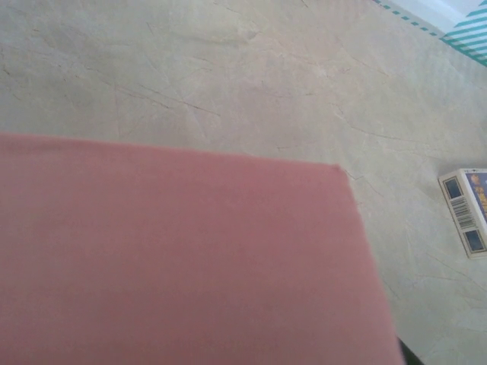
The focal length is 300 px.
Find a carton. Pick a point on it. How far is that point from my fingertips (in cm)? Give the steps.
Where the fingertips would meet: at (244, 296), depth ≈ 9.3 cm
Carton: at (466, 211), depth ≈ 20.1 cm
Forward = object depth − fingertip depth = 20.1 − 9.3 = 10.8 cm
Right of the fingertips ≈ 15.2 cm
Down from the fingertips ≈ -1.6 cm
Distance = √(forward² + right² + down²) = √(10.8² + 15.2² + (-1.6)²) = 18.7 cm
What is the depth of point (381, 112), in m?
0.225
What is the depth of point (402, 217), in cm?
19.3
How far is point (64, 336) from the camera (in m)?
0.094
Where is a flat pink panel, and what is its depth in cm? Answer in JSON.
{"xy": [175, 258], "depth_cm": 11.5}
